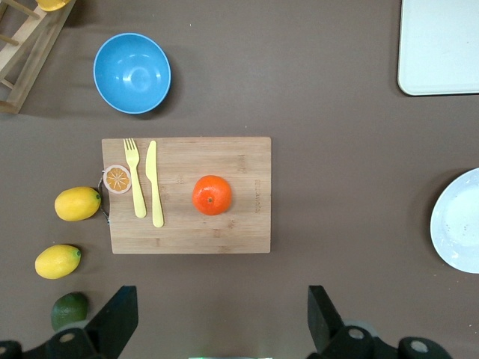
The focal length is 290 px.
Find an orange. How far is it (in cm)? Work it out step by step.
Location: (212, 191)
Endpoints: (212, 175), (212, 215)
Size in the image = 215 − 175 = 40 px
Physical size ≈ 7.4 cm
Distance = focal length × physical size / size in the image = 290 × 7.4 / 40 = 53.6 cm
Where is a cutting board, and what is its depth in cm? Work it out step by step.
Location: (240, 160)
Endpoints: (108, 195), (270, 195)
Size in the image = 270 − 108 = 162 px
Physical size ≈ 32.3 cm
Distance = focal length × physical size / size in the image = 290 × 32.3 / 162 = 57.8 cm
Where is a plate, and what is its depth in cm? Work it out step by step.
Location: (454, 218)
Endpoints: (454, 180), (454, 267)
Size in the image = 267 − 180 = 87 px
Physical size ≈ 18.5 cm
Distance = focal length × physical size / size in the image = 290 × 18.5 / 87 = 61.7 cm
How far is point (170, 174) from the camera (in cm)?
57.1
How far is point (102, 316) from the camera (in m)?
0.118
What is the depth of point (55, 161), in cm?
57.8
